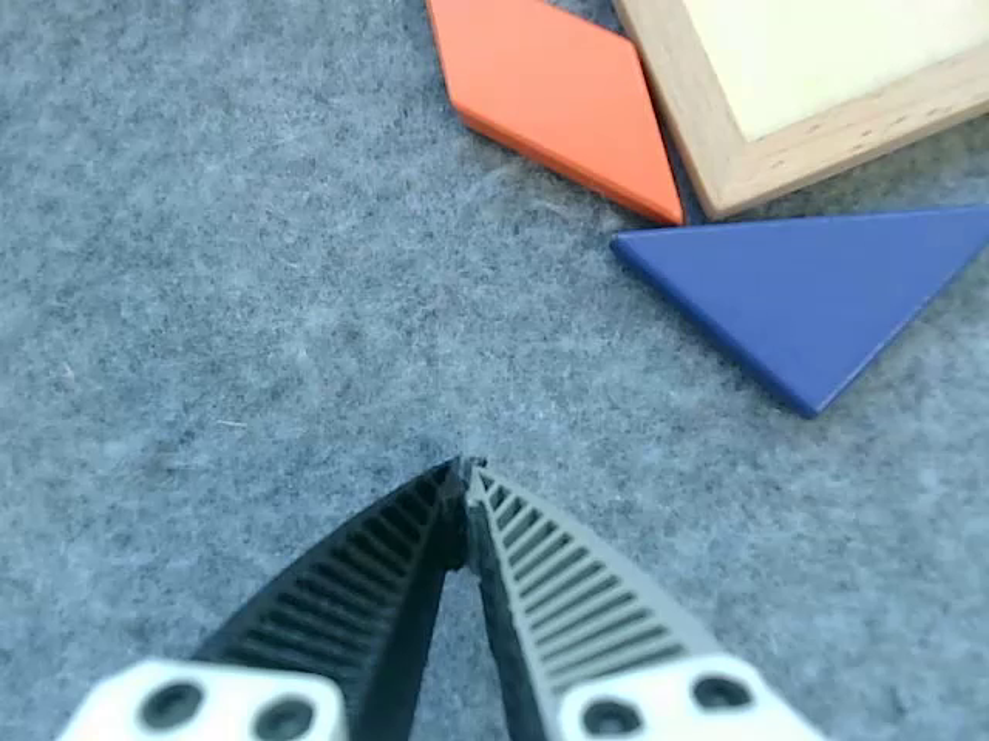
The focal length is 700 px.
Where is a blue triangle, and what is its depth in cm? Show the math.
Pixel: (805, 297)
Edge pixels: (799, 220), (812, 415)
Size in pixels = sqrt((812 - 799)**2 + (415 - 220)**2) = 195 px
Actual size ~ 3.4 cm
Distance from the camera = focal length * actual size / size in pixels = 700 * 3.4 / 195 = 12.2 cm
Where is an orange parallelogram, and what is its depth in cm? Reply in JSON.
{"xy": [544, 81], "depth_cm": 13.1}
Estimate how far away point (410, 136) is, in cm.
14.4
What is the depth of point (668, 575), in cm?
12.9
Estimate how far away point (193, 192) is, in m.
0.151
